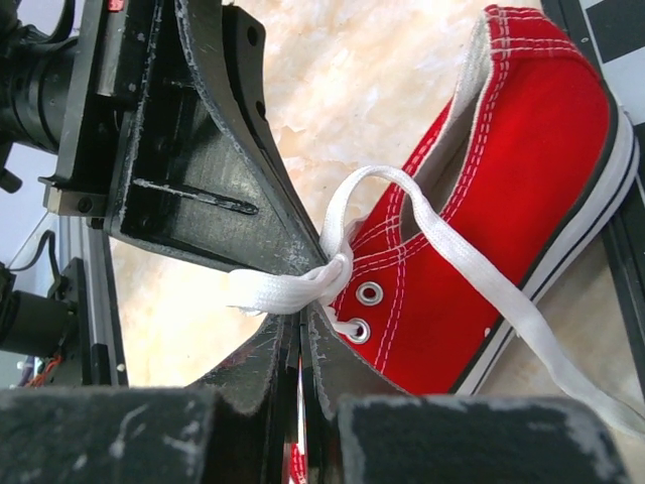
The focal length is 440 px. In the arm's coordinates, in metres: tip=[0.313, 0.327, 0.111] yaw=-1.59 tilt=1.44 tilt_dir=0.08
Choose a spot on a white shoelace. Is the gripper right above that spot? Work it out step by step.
White shoelace: pixel (264, 292)
Where the gripper would land: (299, 305)
Offset right in the picture ~ 0.007 m (as if seen from straight overhead; perspective puts the point's pixel left of the landing spot)
Offset up in the picture ~ -0.006 m (as if seen from straight overhead; perspective puts the point's pixel above the landing spot)
Picture right, in the arm's axes = (cos(yaw), sin(yaw)) = (cos(-1.59), sin(-1.59)) = (-0.019, -1.000)
Picture up, in the arm's axes = (-sin(yaw), cos(yaw)) = (1.000, -0.019)
Move = offset right * picture right + offset up * picture up = 0.007 * (-0.019, -1.000) + (-0.006) * (1.000, -0.019) = (-0.006, -0.007) m
Goal = tip + move = (0.313, 0.327) + (-0.006, -0.007) = (0.307, 0.320) m
Distance to move = sqrt((-0.006)**2 + (-0.007)**2) = 0.009 m
Lined up (within 0.02 m)? 0.009 < 0.02, so yes
